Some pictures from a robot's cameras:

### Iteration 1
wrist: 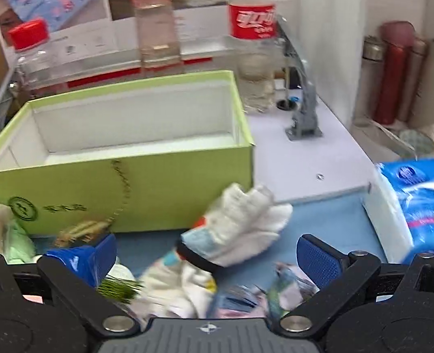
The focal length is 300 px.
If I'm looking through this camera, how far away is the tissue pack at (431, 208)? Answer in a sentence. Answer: The estimated depth of the tissue pack at (431, 208) from the camera is 217 mm.

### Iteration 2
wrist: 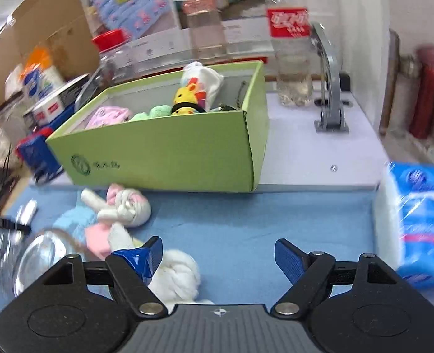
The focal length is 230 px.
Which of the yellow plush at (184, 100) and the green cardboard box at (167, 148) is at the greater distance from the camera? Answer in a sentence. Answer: In this photo, of the yellow plush at (184, 100) and the green cardboard box at (167, 148), the more distant one is the yellow plush.
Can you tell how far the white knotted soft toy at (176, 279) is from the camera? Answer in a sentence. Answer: The z-distance from the camera to the white knotted soft toy at (176, 279) is 151 mm.
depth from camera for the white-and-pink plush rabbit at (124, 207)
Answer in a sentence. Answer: In camera coordinates, the white-and-pink plush rabbit at (124, 207) has a depth of 229 mm.

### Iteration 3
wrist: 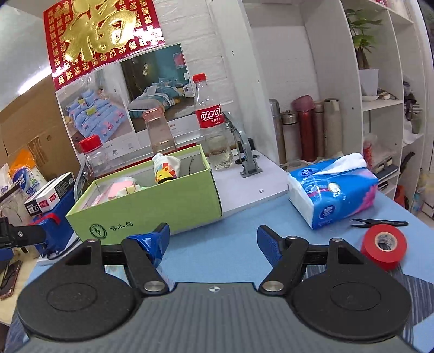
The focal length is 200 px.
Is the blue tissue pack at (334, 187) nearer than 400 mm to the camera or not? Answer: yes
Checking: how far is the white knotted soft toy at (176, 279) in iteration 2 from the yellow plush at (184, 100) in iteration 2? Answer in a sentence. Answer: The yellow plush at (184, 100) in iteration 2 lies at a distance from the white knotted soft toy at (176, 279) in iteration 2 of about 195 mm.
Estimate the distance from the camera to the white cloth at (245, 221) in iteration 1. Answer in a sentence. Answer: The z-distance from the camera to the white cloth at (245, 221) in iteration 1 is 231 mm.
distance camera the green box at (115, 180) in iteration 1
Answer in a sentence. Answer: From the lens, the green box at (115, 180) in iteration 1 is about 241 mm away.
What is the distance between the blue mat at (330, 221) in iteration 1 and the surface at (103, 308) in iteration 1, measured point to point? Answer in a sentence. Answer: The surface at (103, 308) in iteration 1 lies at a distance from the blue mat at (330, 221) in iteration 1 of about 270 mm.
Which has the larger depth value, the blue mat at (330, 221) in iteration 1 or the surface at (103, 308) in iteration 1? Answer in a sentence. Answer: In terms of distance to the camera, between the blue mat at (330, 221) in iteration 1 and the surface at (103, 308) in iteration 1 the larger belongs to the blue mat at (330, 221) in iteration 1.
